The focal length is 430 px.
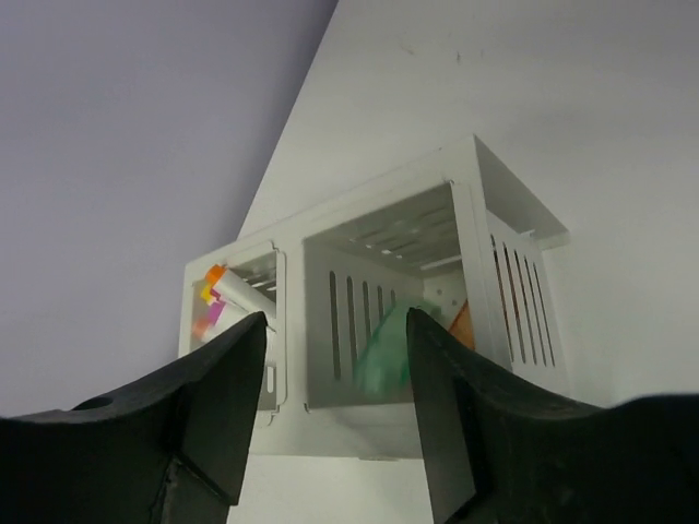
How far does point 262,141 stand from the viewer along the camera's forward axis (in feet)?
1.550

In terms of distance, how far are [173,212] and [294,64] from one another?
0.673 feet

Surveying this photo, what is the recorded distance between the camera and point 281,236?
0.209 metres

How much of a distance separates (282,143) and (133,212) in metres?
0.161

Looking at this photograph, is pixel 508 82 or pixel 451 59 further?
pixel 451 59

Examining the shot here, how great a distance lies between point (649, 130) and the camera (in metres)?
0.234

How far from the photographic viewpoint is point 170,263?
1.475 feet

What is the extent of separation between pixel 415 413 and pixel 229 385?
2.60 inches

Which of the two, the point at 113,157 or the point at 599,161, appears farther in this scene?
the point at 113,157

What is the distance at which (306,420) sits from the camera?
0.173 meters

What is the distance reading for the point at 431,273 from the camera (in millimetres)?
266

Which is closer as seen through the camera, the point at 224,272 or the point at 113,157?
the point at 224,272

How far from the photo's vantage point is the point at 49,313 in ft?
1.273

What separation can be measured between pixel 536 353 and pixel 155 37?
389 millimetres

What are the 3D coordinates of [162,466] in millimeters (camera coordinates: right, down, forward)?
(-31, 33, 69)

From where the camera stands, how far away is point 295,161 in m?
0.430

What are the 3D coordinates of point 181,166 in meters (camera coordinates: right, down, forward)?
(-0.167, -0.097, 0.423)

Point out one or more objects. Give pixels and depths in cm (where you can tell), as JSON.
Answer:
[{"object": "blurred mint-green marker", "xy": [382, 344], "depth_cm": 21.5}, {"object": "orange marker", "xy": [462, 324]}]
